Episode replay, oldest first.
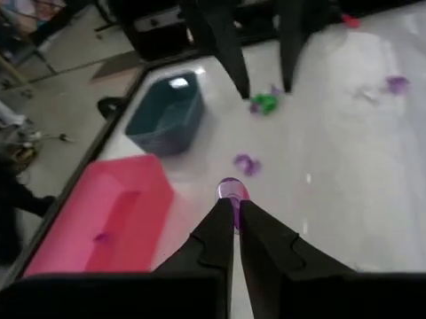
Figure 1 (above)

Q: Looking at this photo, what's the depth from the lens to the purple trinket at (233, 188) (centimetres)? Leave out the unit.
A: 12.0
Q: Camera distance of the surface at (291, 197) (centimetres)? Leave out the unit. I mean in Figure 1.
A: 33.3
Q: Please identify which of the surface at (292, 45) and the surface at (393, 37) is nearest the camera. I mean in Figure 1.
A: surface at (292, 45)
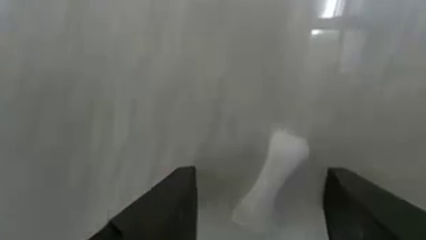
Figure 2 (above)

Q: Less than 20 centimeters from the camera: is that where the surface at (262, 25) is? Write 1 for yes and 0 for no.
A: 1
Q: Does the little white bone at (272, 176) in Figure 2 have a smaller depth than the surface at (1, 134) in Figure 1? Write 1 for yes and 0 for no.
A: 1
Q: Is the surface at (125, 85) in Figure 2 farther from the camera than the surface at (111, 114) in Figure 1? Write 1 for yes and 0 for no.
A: 0
